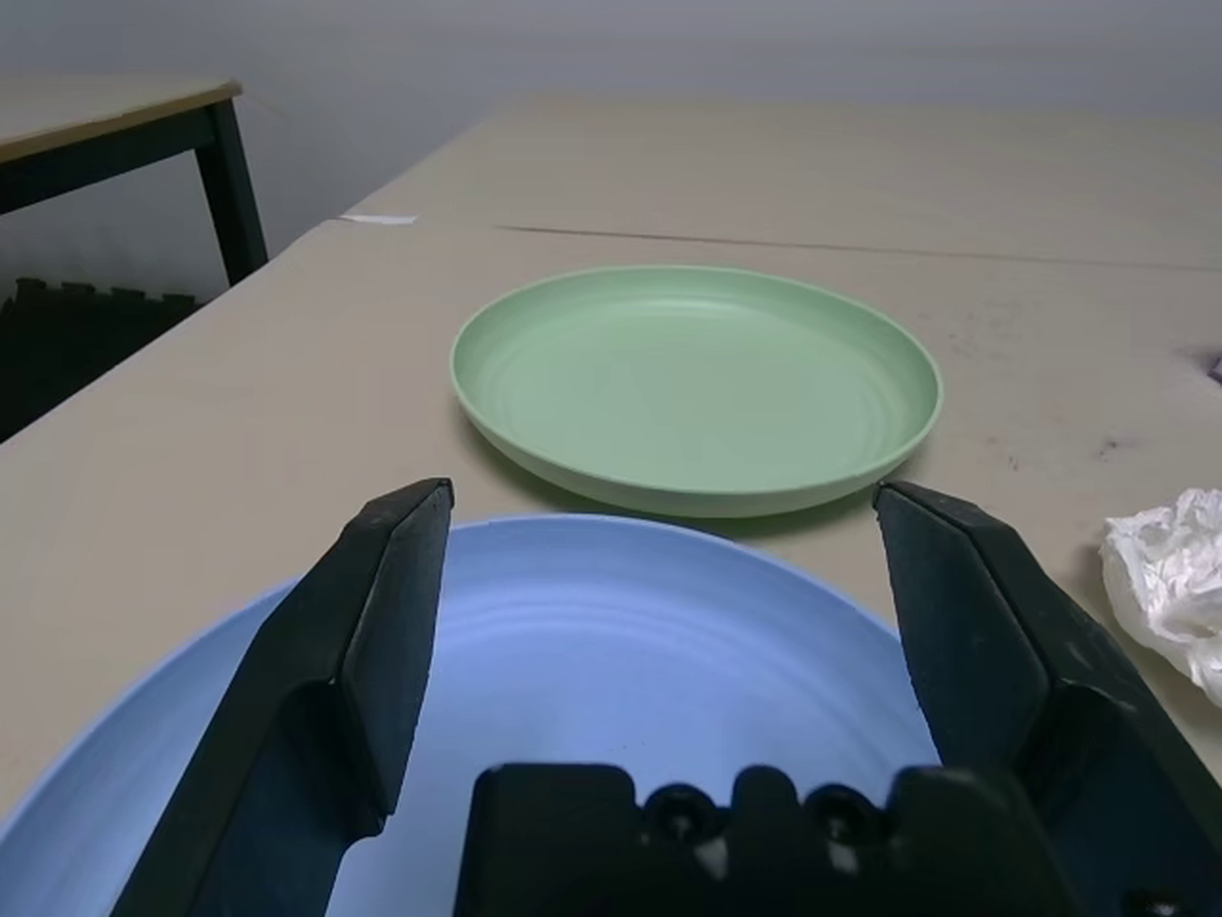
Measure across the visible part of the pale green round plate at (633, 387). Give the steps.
Real size ~ 18.2 cm
Endpoints: (454, 377), (940, 406)
Size in pixels = sqrt((940 - 454)**2 + (406 - 377)**2) = 487 px
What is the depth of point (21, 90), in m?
0.98
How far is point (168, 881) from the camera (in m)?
0.06
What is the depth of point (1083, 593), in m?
0.23
